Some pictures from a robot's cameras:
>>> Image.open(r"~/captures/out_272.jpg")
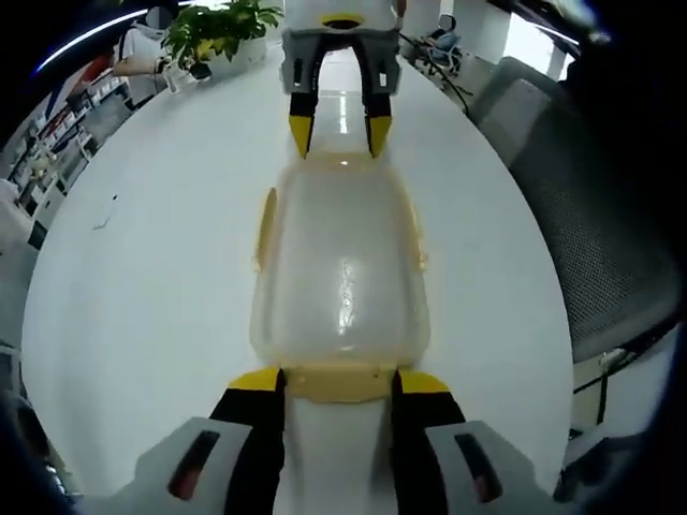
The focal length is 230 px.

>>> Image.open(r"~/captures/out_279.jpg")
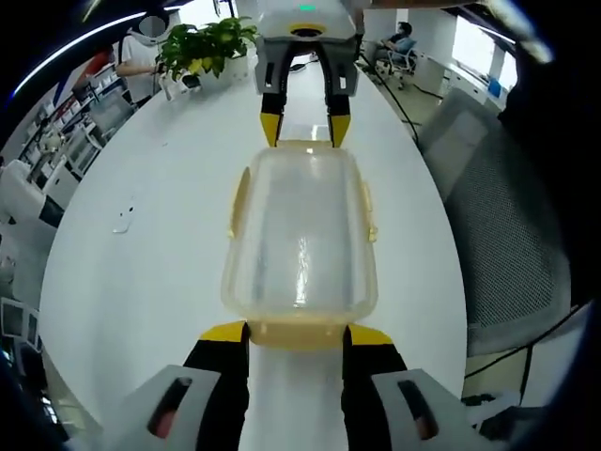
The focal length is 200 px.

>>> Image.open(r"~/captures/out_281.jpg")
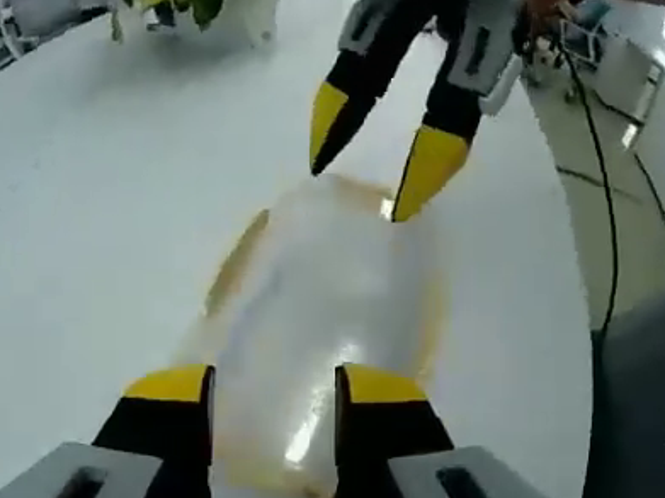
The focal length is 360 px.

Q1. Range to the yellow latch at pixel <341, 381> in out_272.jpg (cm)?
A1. 11.3

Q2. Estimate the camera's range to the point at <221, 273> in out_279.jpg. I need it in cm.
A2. 23.7

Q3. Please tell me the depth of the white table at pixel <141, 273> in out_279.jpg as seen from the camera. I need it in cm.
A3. 24.0

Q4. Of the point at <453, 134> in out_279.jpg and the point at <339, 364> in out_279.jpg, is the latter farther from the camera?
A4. no

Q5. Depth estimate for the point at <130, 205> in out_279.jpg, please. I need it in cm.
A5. 31.5

